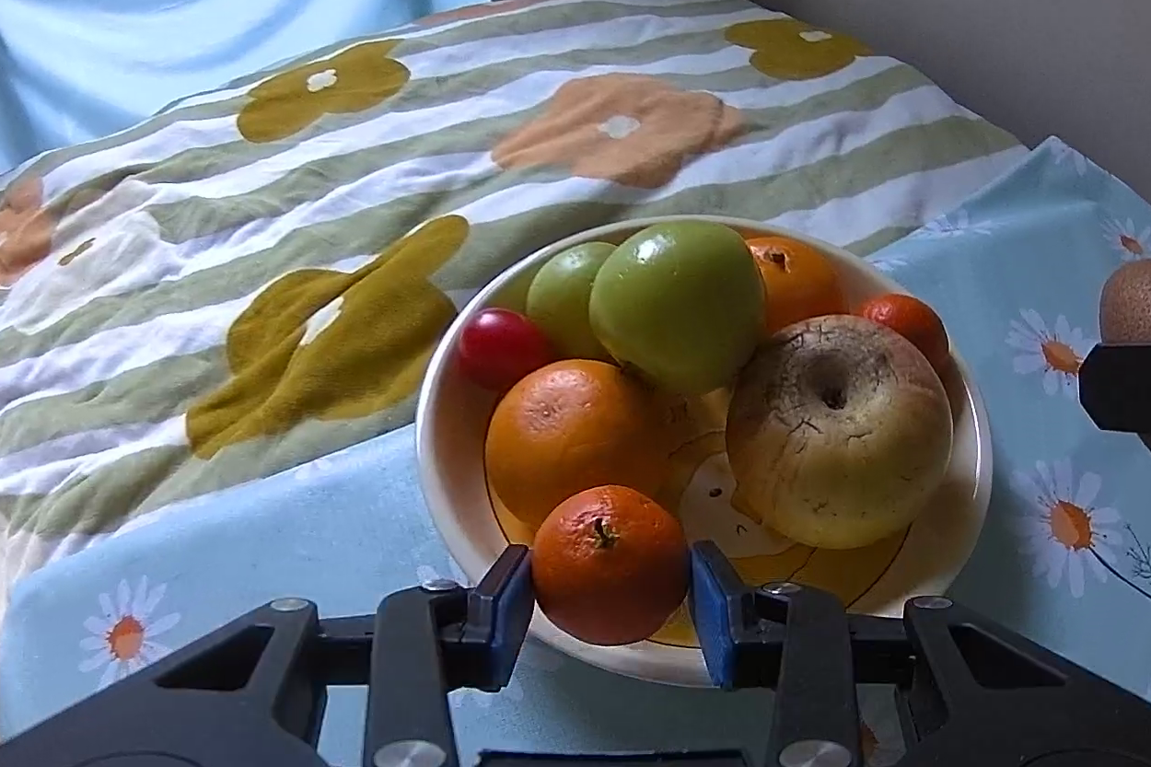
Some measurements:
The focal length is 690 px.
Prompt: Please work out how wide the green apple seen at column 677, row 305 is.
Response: Just about 5.2 centimetres.

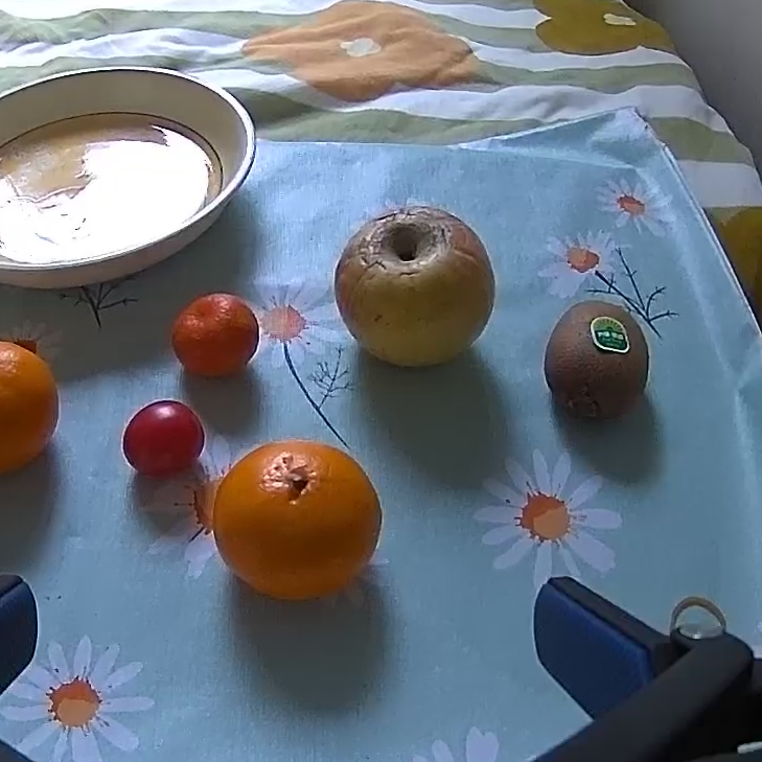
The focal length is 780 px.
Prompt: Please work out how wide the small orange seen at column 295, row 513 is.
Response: Just about 6.1 centimetres.

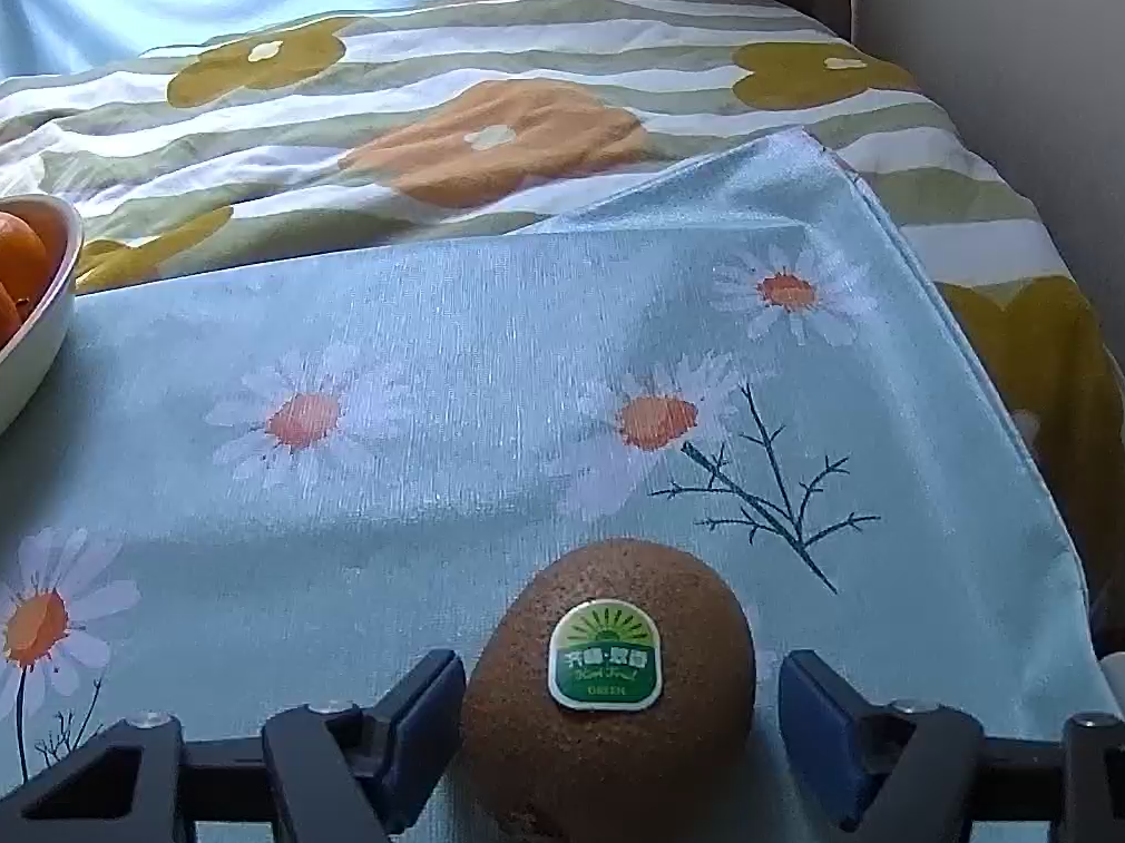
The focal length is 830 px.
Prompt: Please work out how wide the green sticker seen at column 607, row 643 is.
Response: Just about 1.6 centimetres.

